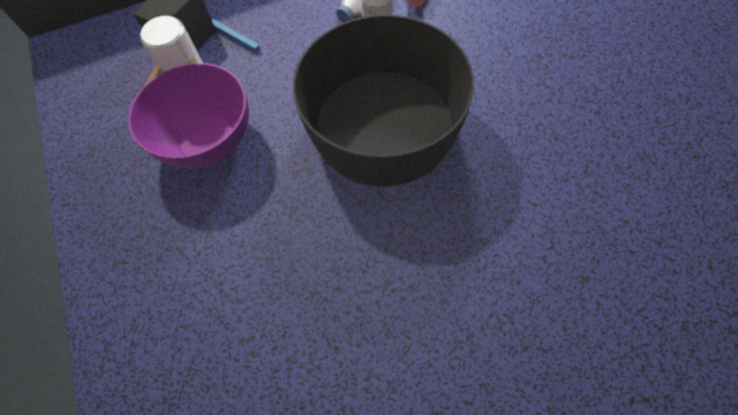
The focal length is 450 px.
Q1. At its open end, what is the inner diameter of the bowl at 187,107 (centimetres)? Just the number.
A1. 16.9

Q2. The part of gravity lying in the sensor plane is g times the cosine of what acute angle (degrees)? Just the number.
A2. 64

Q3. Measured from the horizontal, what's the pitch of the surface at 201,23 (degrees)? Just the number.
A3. 90

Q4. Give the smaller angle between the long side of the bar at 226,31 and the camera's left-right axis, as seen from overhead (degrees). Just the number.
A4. 36

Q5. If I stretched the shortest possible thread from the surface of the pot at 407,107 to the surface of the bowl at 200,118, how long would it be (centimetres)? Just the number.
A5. 7.7

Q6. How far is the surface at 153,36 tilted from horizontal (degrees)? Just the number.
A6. 0

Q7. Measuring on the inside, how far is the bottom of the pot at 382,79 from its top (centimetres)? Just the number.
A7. 10.8

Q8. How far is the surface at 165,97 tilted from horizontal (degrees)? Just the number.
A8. 68

